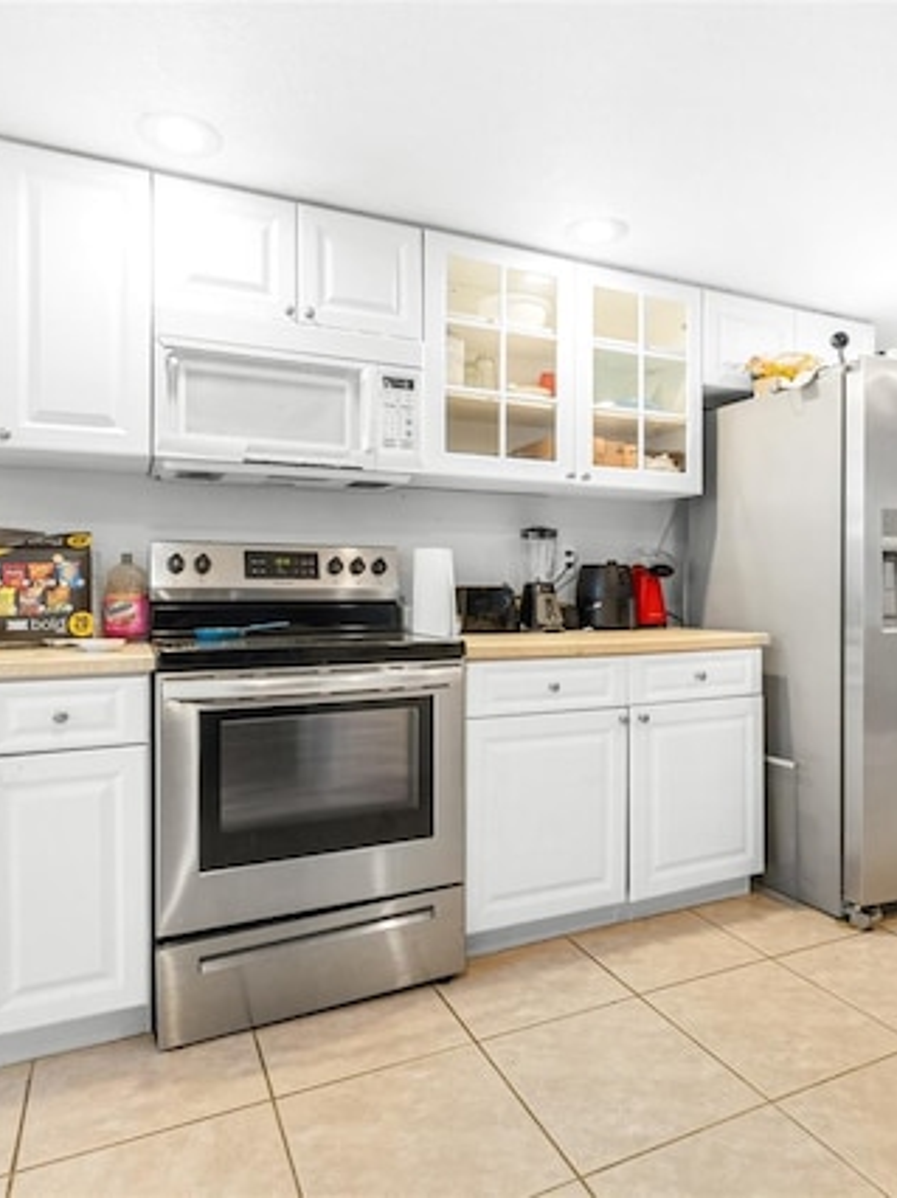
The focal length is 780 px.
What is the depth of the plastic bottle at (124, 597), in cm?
234.8
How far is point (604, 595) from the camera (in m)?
3.035
